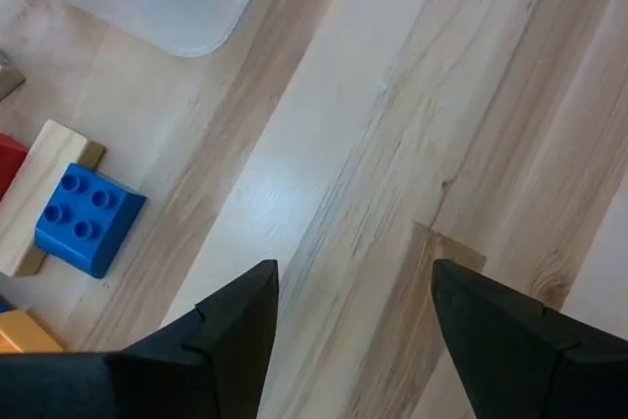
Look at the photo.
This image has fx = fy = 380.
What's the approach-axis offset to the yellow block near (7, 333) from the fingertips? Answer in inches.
1.7 in
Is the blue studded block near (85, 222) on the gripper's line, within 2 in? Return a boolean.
false
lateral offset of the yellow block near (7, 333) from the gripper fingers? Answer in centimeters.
15.2 cm left
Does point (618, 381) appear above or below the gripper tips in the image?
below
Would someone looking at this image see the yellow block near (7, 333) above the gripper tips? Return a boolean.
false
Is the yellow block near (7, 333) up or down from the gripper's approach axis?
down
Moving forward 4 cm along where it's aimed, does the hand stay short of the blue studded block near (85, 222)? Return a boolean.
true
